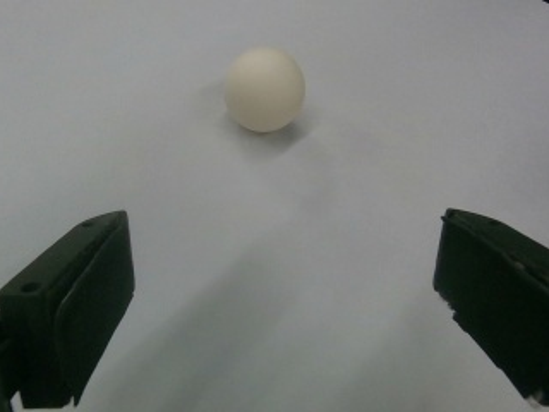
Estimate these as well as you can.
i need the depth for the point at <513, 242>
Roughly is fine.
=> about 7 centimetres
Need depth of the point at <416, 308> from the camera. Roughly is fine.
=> about 15 centimetres
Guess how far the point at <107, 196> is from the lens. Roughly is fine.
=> about 16 centimetres
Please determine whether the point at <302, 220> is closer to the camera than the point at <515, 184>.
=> yes
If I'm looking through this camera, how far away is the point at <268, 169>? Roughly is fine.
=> about 18 centimetres
